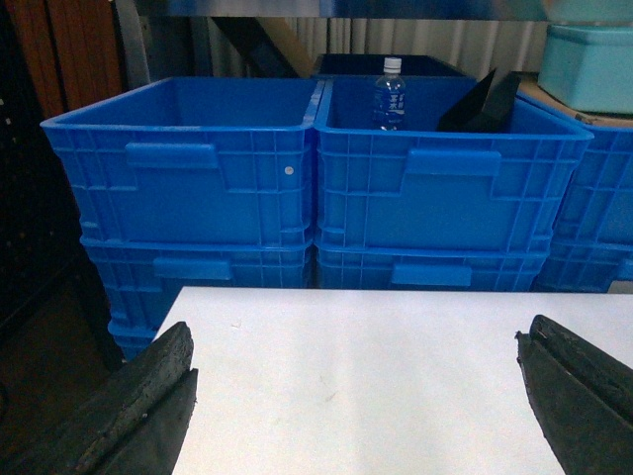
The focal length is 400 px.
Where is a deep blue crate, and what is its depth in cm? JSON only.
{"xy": [377, 269], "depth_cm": 53.9}
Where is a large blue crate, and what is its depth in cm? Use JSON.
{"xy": [143, 276], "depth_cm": 55.2}
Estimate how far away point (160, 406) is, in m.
0.084
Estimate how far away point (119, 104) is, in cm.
58.2
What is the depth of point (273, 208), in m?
0.493
